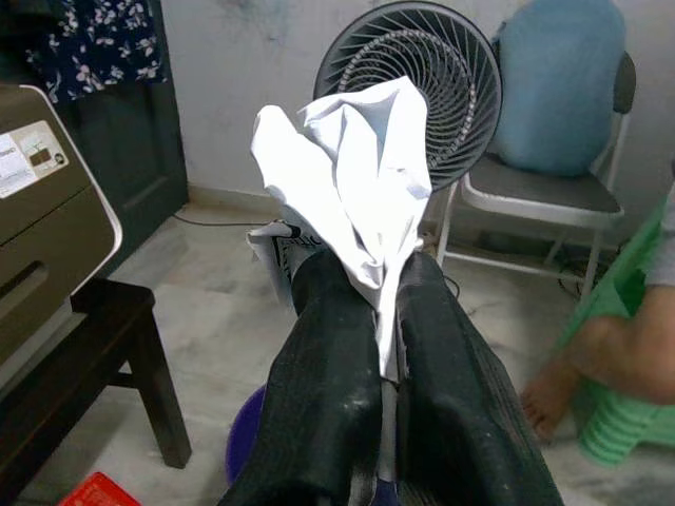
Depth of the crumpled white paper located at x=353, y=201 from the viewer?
Around 7.9 centimeters.
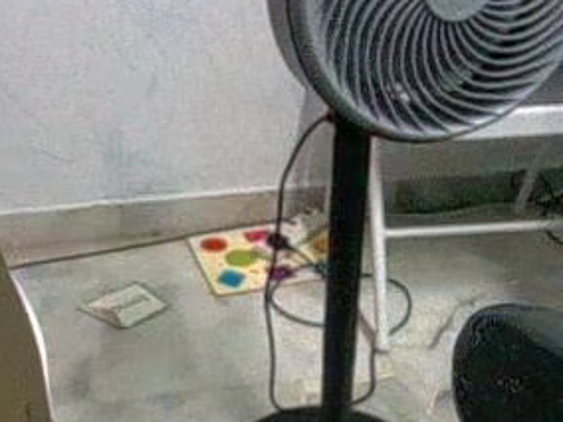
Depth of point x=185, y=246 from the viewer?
Around 151.7 centimeters.
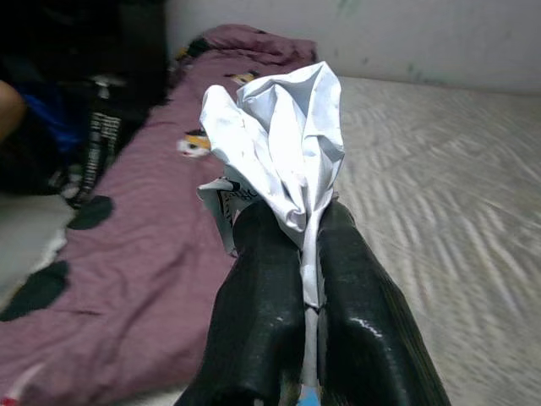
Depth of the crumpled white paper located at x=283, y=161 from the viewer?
Around 8.4 centimeters.
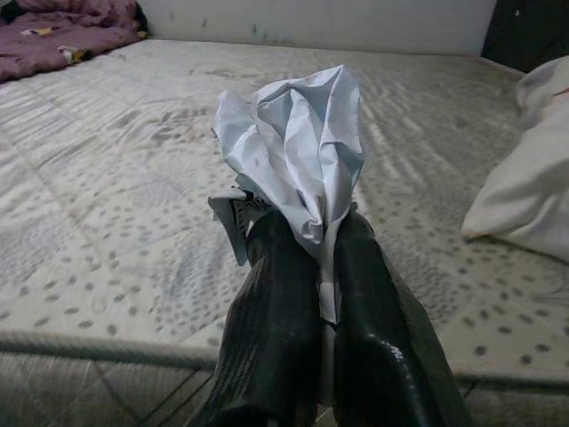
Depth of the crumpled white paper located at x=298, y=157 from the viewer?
Around 8.9 centimeters.
